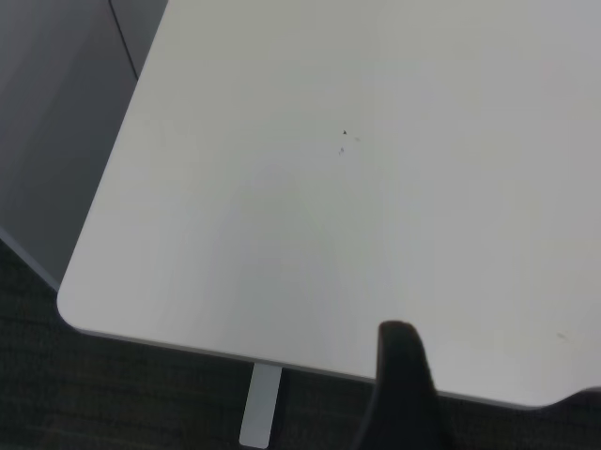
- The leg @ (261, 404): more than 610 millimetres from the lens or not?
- yep
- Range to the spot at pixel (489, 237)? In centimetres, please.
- 51.8 centimetres
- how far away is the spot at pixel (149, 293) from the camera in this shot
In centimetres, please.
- 49.1 centimetres
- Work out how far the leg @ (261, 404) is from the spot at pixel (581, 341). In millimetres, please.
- 856 millimetres
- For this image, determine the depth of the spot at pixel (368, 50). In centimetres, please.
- 61.3 centimetres
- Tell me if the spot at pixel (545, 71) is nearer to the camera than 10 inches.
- nope
